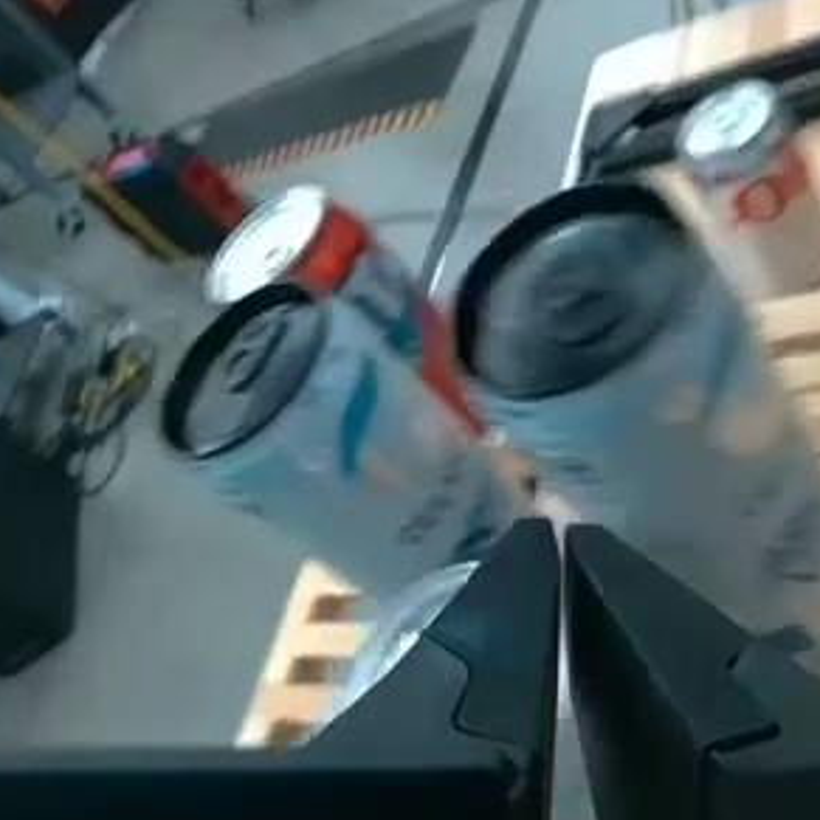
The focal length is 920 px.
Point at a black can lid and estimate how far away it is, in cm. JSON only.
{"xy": [246, 367], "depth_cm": 22.4}
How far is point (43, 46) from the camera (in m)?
3.893
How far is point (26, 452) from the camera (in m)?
2.551
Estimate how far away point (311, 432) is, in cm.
21.0
